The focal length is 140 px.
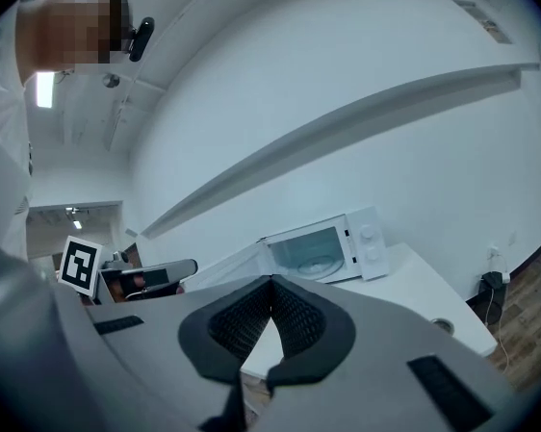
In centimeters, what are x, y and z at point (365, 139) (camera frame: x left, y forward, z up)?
(-51.6, 64.0, 40.6)

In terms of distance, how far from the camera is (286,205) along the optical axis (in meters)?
0.921

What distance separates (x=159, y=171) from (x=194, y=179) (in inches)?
31.13

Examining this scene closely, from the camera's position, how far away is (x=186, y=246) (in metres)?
1.592

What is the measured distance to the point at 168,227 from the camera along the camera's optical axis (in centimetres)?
175.9

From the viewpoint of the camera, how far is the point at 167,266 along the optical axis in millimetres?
168

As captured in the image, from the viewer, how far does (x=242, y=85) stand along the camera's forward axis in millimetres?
769

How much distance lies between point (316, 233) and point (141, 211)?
2551 millimetres

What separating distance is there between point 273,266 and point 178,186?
46.75 inches

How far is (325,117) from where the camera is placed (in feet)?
2.027

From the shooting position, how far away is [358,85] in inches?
18.79

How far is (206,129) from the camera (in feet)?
3.182

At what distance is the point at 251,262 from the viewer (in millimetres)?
511

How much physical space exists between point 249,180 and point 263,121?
420mm

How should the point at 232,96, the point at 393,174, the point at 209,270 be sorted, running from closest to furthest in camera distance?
the point at 209,270 → the point at 393,174 → the point at 232,96

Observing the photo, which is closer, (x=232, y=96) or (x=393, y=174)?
(x=393, y=174)

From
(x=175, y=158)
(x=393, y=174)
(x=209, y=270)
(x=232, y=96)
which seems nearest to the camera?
(x=209, y=270)

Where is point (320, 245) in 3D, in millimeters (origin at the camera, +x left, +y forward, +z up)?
(-269, 767, -166)

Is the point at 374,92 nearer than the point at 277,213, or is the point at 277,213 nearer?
the point at 374,92

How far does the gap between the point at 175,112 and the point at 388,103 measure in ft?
6.110

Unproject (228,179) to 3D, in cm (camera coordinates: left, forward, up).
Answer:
(33.1, 109.8, 28.5)

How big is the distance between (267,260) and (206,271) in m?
0.282

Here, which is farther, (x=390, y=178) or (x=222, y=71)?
(x=222, y=71)
